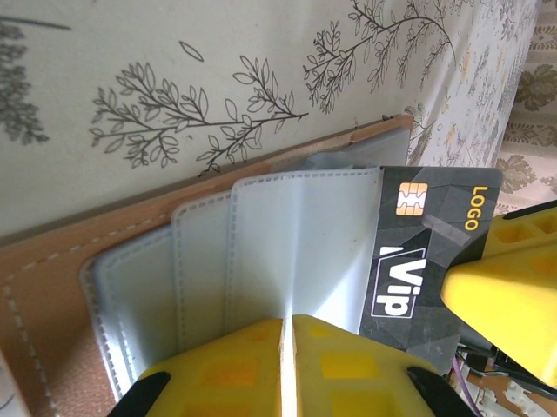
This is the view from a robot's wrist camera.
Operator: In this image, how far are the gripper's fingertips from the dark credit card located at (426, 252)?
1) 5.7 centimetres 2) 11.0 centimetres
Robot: 1
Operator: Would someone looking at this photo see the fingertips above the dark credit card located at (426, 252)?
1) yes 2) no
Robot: 2
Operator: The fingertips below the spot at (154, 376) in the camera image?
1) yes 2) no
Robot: 2
